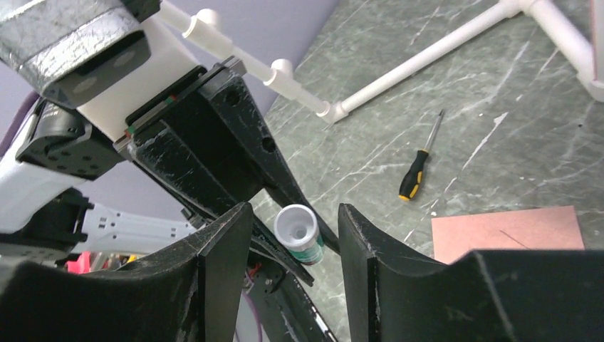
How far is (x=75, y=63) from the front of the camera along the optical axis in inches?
4.11

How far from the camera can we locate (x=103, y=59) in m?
0.11

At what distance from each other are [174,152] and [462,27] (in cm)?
51.6

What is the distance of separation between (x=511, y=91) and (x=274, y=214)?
488 mm

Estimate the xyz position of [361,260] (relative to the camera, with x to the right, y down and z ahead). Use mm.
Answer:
(15, 25, 85)

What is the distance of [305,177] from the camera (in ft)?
2.16

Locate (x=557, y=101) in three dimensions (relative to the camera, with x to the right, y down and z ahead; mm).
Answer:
(327, -89, 400)

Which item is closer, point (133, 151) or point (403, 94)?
point (133, 151)

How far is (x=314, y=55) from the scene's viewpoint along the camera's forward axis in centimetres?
76.6

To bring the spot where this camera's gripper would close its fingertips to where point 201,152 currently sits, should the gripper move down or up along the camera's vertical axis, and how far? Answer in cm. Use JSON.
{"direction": "up", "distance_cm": 2.8}

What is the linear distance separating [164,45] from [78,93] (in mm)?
44

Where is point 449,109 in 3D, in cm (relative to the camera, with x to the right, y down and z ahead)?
(22.7, -9.7, 49.4)

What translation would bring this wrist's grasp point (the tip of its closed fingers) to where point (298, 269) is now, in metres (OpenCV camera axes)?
(0.000, 0.039, 0.030)

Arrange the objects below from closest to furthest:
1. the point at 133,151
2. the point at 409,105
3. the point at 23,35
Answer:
the point at 23,35 → the point at 133,151 → the point at 409,105

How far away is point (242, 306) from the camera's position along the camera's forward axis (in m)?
0.66

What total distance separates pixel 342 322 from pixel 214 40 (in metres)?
0.47

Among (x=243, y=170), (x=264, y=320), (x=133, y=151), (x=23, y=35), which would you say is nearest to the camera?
(x=23, y=35)

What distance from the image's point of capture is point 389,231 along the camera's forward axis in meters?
0.50

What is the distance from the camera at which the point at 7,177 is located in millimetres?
271

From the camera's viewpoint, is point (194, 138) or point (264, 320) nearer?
point (194, 138)

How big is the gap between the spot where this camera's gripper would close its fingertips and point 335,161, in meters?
0.47

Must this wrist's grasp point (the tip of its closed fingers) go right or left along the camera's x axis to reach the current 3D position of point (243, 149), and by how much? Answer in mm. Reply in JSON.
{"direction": "left", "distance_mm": 30}

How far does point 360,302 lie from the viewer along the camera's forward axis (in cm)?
8.7

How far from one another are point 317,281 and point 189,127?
0.46m

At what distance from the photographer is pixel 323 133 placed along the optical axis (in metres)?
0.66

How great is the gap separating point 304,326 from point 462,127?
425 mm

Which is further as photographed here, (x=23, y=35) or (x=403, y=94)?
(x=403, y=94)
